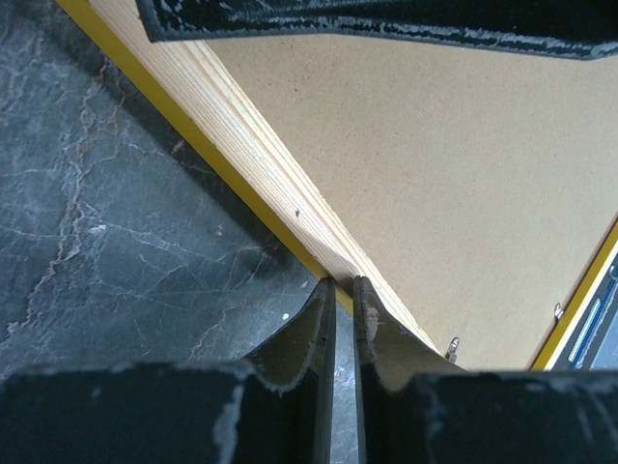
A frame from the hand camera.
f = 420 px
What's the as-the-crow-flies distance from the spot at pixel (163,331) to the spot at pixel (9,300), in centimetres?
~4.0 centimetres.
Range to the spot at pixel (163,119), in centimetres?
~11.6 centimetres.
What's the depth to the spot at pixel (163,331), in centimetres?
~13.2 centimetres.
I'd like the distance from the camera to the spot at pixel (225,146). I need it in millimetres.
~111 millimetres.
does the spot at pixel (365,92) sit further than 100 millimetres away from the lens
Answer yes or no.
Yes.
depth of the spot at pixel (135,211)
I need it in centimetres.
~11.8 centimetres.
